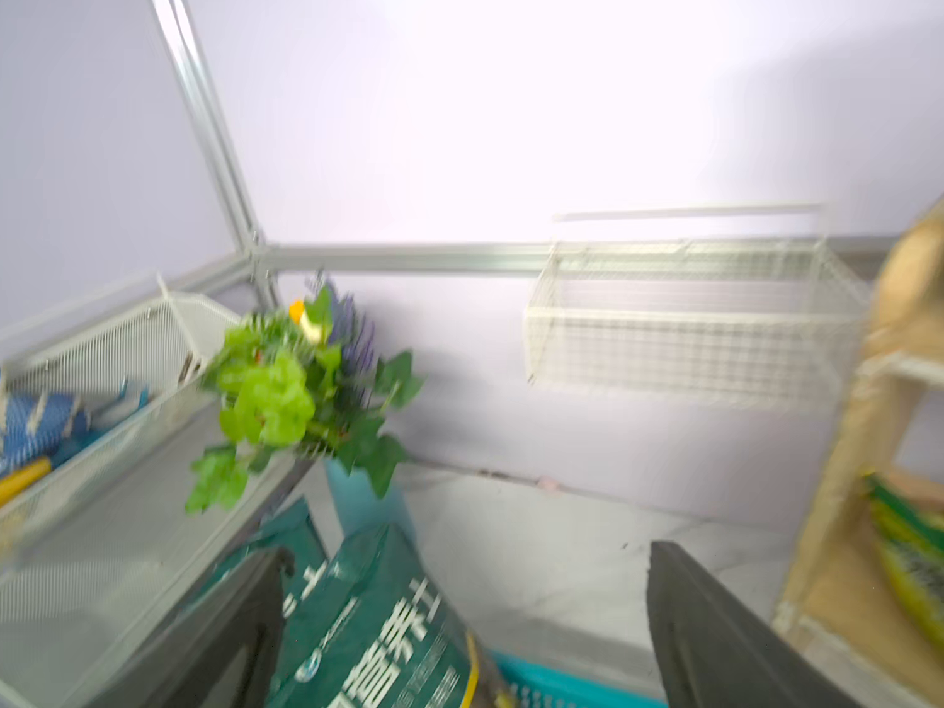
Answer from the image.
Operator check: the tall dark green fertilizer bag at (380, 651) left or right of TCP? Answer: left
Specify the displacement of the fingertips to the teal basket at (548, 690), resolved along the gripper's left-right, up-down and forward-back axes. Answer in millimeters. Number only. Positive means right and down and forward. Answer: (81, 369, 148)
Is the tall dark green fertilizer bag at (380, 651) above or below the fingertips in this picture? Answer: below
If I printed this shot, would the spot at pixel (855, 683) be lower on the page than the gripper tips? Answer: yes
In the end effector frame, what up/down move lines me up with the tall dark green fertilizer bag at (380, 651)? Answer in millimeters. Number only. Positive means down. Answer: 254
